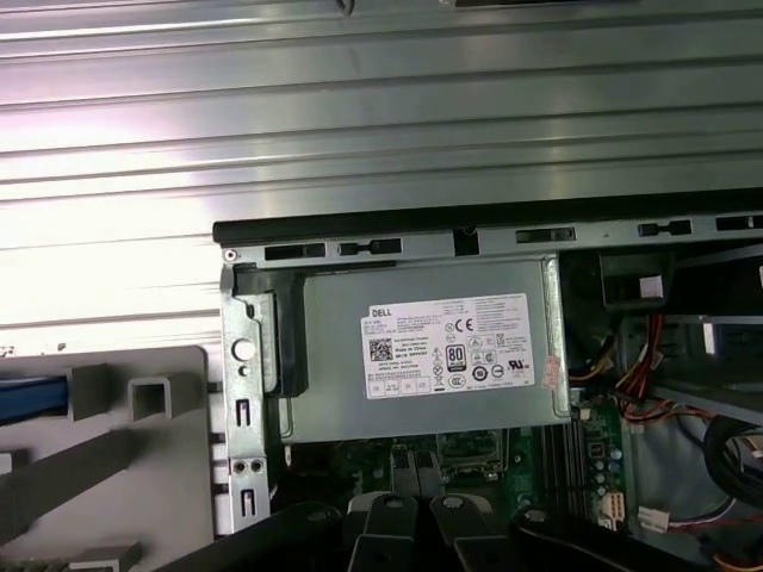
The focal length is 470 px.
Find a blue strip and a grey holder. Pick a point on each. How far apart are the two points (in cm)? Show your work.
Blue strip: at (26, 399), depth ≈ 29.4 cm
Grey holder: at (72, 480), depth ≈ 29.5 cm
Gap across the image ≈ 5.9 cm
Depth gap = 29.5 - 29.4 = 0.1 cm
Straight-line distance = √(gap across the image² + depth gap²) = √(5.9² + 0.1²) = 5.9 cm
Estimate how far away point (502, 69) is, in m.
0.387
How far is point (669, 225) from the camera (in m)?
0.211
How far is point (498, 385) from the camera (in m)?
0.216
